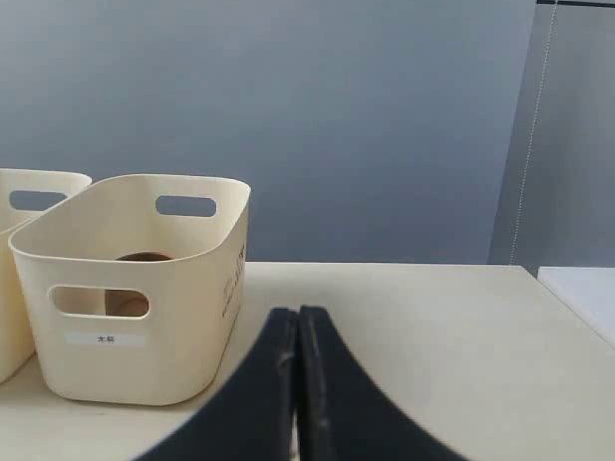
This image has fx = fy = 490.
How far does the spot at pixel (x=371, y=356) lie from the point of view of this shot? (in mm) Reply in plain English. Maybe 512 millimeters.
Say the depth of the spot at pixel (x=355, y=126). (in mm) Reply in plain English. I'd say 931 millimeters.
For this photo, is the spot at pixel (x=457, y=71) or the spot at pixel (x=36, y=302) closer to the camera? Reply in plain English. the spot at pixel (x=36, y=302)
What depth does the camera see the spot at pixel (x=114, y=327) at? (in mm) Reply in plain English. The depth is 393 millimeters.
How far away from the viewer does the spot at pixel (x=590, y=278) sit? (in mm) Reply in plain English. 682 millimeters or so.
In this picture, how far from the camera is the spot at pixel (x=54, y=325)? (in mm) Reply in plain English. 396 millimeters or so.
